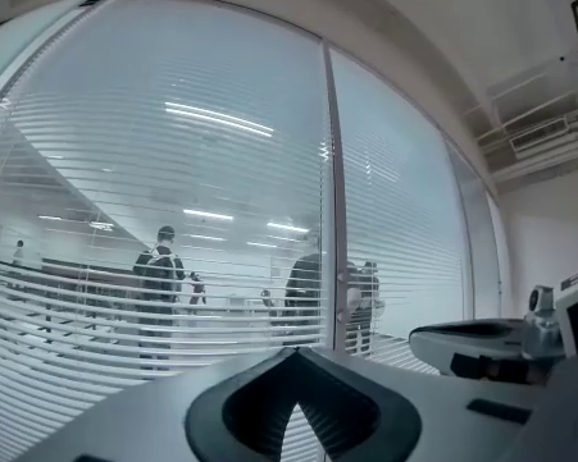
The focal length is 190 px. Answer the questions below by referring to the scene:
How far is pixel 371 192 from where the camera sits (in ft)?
1.935

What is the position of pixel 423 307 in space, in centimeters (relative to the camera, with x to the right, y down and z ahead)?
(49.3, 26.8, 58.0)

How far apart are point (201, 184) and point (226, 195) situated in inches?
2.14

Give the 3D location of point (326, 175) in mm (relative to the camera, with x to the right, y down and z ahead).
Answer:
(101, -153, 525)

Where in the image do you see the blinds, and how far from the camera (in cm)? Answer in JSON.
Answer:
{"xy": [141, 191], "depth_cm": 32.7}

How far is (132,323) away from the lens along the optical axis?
0.259 meters

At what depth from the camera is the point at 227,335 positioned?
32.1 cm

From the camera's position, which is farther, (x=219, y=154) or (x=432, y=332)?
(x=219, y=154)

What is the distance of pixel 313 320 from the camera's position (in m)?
0.399

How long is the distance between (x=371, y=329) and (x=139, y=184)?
2.112ft

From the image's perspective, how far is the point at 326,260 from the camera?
45.4 centimetres

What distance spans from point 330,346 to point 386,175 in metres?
0.598

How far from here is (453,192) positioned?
3.096 ft

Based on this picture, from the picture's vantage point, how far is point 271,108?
1.694ft

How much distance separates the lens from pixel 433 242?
70.2 centimetres

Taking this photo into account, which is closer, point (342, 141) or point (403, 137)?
point (342, 141)

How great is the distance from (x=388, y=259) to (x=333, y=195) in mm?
265
